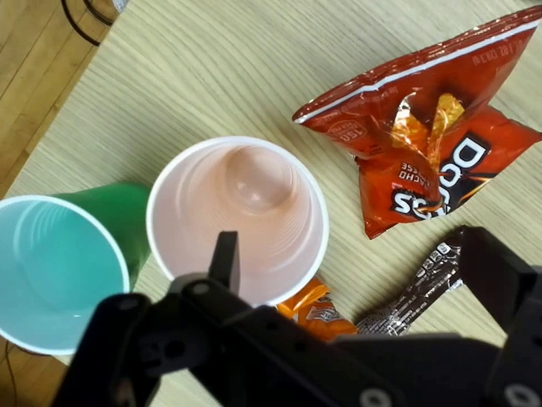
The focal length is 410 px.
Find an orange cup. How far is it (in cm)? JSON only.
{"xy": [247, 220], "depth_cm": 32.7}
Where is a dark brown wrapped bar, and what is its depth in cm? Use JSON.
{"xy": [418, 291], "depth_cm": 32.6}
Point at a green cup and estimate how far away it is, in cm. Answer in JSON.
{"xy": [49, 272], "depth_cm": 25.9}
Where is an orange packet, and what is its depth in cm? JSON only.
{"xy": [322, 316], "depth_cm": 30.6}
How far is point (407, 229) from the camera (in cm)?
32.7
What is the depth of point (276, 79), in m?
0.304
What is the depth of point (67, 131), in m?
0.324
